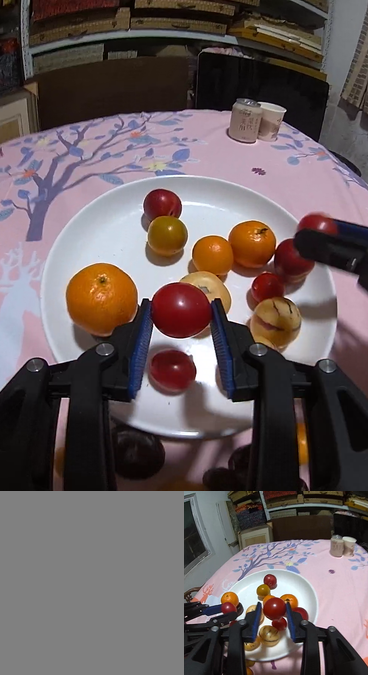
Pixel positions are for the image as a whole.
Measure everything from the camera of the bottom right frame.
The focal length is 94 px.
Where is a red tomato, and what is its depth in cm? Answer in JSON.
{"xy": [274, 609], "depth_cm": 11.0}
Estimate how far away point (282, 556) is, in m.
0.441
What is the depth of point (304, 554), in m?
0.410
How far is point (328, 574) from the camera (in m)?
0.282
